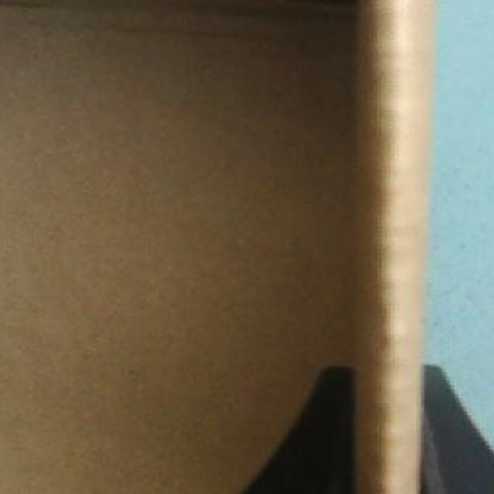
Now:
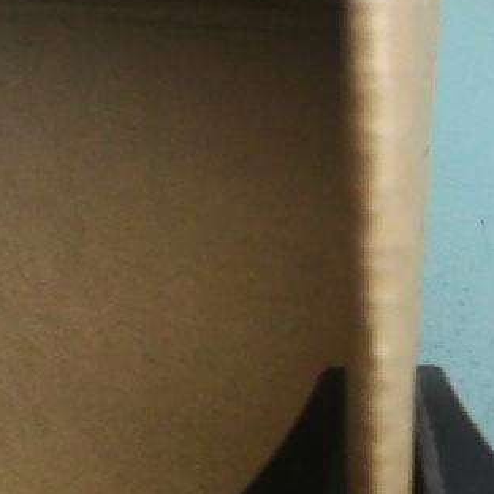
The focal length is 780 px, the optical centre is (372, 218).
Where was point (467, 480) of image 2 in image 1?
on the gripper
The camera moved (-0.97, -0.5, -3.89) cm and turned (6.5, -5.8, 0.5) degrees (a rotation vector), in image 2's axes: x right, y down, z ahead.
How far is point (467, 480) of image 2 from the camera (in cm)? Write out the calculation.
In image 1: it moves with the camera, so can't triangulate
Depth: about 8.6 cm
